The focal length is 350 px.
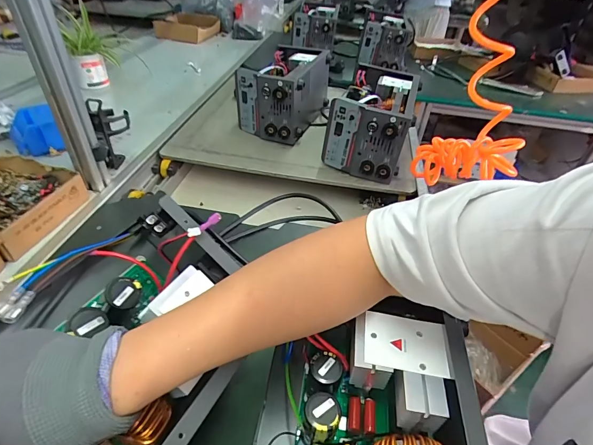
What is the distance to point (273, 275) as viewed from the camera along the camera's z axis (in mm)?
266

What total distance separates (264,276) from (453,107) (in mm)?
1241

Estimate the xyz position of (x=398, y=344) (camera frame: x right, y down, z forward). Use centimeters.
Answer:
(9.0, 10.7, 30.8)

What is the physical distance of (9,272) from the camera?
541 millimetres

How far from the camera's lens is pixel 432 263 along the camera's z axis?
257 mm

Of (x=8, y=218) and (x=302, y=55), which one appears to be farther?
(x=302, y=55)

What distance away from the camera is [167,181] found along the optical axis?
81.5 cm

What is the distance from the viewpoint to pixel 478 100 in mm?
483

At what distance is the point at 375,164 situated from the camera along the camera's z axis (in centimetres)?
74.8

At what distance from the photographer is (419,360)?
29.7cm

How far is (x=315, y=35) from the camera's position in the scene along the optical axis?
1381 millimetres

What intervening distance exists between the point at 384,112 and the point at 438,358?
1.718 ft

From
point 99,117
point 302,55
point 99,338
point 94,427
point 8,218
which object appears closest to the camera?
point 94,427

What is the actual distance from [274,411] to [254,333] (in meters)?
0.145

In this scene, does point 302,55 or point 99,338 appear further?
point 302,55

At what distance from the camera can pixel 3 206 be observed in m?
0.586

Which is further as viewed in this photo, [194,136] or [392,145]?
[194,136]

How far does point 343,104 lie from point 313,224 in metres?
0.266

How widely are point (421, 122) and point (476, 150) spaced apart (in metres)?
0.842

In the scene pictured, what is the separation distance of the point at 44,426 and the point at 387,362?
0.240m

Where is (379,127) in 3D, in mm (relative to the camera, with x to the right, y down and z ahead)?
(167, -192, 704)

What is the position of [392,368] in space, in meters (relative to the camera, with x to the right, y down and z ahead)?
(0.080, 0.122, 0.292)

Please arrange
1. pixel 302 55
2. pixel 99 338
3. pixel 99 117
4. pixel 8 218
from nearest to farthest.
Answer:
pixel 99 338 → pixel 8 218 → pixel 99 117 → pixel 302 55
